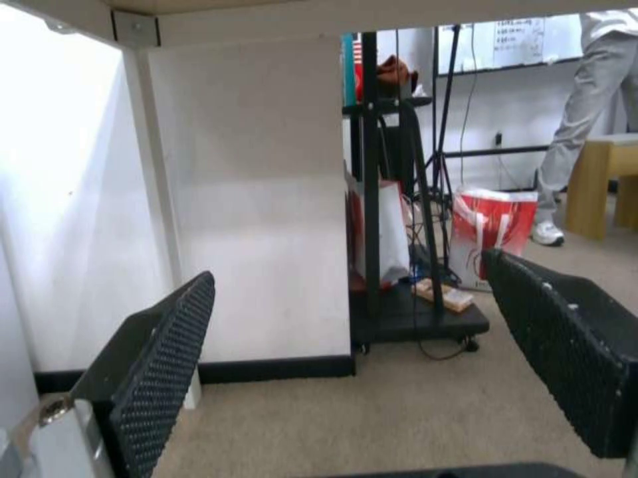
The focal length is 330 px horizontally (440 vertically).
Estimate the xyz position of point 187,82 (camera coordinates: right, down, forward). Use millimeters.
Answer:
(-322, -294, 773)

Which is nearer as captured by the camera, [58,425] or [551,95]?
[58,425]

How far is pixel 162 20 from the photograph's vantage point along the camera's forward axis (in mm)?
643

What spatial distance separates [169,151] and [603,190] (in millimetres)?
2127

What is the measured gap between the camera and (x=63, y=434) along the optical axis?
60mm

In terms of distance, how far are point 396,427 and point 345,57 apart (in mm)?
751

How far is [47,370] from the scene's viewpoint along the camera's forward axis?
0.926 m

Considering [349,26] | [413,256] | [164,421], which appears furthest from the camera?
[413,256]

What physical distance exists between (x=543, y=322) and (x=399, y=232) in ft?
3.404

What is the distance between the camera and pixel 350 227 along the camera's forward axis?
1154 millimetres

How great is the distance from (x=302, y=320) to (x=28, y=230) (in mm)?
750

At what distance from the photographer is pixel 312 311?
2.961 feet

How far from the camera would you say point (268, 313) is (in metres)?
0.899

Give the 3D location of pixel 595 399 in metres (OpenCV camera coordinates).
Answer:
(0.061, 0.026, 0.073)

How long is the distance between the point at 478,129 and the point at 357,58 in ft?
7.417

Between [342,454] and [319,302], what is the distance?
29.7cm

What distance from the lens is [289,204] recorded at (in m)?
0.838

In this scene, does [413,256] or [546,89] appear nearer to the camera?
[413,256]

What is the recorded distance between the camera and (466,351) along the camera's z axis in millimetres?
1008

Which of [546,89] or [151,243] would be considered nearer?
[151,243]

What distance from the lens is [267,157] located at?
81.2cm

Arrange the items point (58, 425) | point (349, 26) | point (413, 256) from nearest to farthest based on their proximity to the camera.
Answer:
point (58, 425) < point (349, 26) < point (413, 256)

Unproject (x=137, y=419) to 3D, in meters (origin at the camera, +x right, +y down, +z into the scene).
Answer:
(-0.042, 0.030, 0.074)
